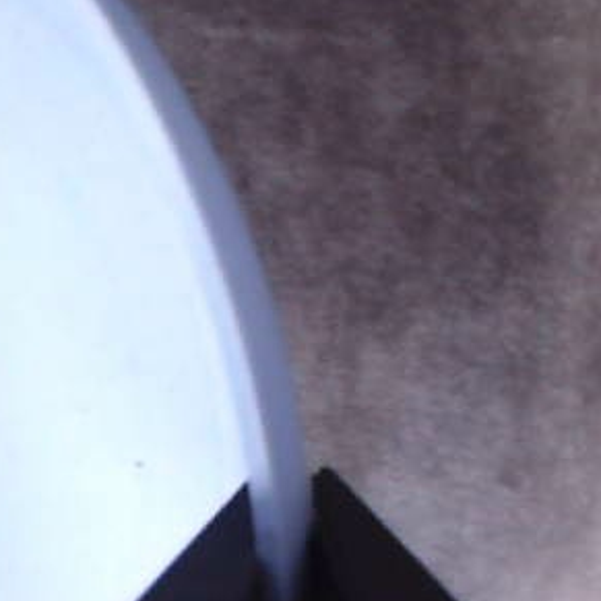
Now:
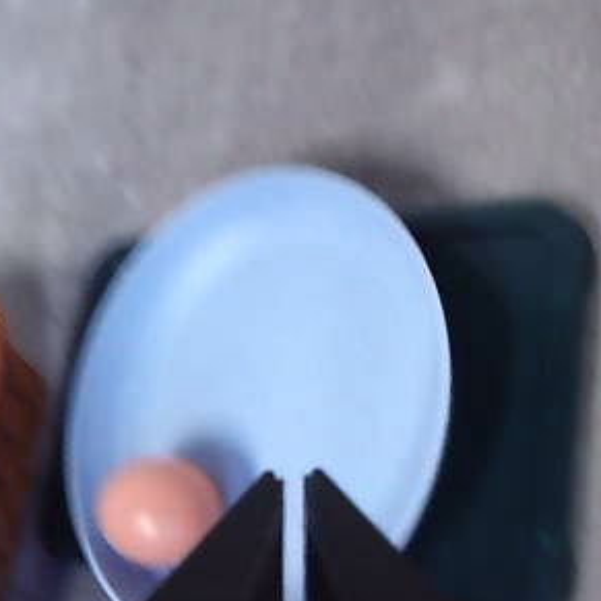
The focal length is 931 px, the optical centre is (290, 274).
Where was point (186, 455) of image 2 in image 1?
out of view
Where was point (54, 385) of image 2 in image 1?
out of view
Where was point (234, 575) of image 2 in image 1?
on the gripper
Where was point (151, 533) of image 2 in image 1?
out of view
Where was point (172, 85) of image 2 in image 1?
out of view
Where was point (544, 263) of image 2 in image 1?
out of view
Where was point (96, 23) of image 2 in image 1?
out of view
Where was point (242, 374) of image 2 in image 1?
out of view
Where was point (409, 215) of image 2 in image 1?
out of view
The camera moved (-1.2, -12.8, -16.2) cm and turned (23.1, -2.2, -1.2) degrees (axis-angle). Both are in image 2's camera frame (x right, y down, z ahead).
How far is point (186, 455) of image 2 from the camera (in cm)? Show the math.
Match in image 1: out of view, so can't triangulate
Depth ≈ 42.0 cm
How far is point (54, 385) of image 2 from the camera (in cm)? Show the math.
Match in image 1: out of view, so can't triangulate
Depth ≈ 50.1 cm
